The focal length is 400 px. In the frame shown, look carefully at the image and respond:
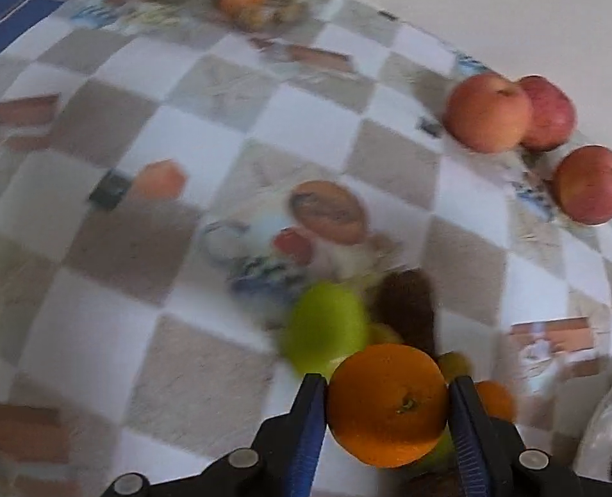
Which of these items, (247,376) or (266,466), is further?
(247,376)

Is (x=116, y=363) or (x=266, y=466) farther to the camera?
(x=116, y=363)

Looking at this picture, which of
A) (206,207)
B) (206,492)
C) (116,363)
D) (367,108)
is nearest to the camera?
(206,492)

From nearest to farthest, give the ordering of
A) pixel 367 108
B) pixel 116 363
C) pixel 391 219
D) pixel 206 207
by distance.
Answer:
pixel 116 363 → pixel 206 207 → pixel 391 219 → pixel 367 108

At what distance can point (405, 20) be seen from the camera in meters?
0.373

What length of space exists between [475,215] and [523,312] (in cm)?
8.0

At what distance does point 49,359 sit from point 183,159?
0.138m

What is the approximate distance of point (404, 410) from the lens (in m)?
0.095

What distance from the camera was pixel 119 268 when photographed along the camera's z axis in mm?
195

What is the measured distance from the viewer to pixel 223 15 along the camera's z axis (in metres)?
0.298

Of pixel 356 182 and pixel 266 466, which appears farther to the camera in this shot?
pixel 356 182

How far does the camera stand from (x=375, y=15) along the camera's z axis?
14.36 inches

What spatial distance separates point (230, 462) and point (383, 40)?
0.384 meters

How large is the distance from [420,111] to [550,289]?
0.599 ft

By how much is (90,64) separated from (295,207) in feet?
0.649

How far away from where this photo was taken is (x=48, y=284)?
17.9 cm

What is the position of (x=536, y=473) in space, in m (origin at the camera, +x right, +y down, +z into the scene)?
(0.043, 0.044, 0.057)

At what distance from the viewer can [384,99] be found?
0.302 metres

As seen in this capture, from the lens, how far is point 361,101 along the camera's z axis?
0.956 feet

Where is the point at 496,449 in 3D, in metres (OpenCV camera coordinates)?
(0.039, 0.042, 0.068)

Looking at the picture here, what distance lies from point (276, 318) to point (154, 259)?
0.074m

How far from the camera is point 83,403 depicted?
16.1 cm

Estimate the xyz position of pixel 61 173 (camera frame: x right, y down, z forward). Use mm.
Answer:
(-152, -47, 205)
